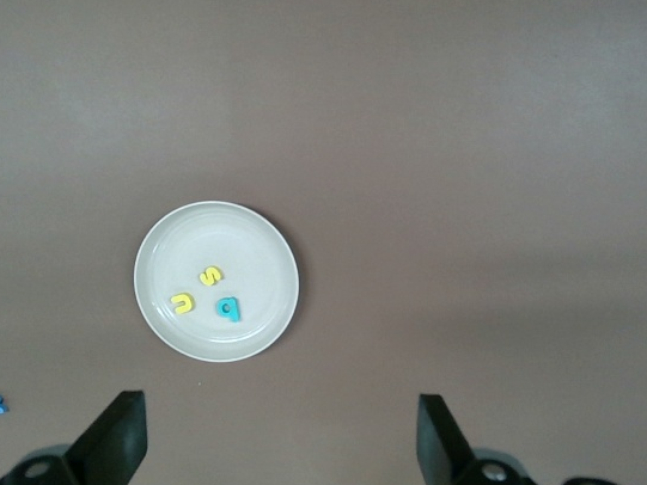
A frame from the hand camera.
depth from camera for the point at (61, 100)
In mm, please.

543mm

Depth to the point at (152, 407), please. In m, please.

0.605m

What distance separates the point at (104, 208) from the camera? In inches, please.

22.2in

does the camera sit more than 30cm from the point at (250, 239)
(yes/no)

Yes

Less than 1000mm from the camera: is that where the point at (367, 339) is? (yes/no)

Yes

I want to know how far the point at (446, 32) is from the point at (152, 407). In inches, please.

23.2in

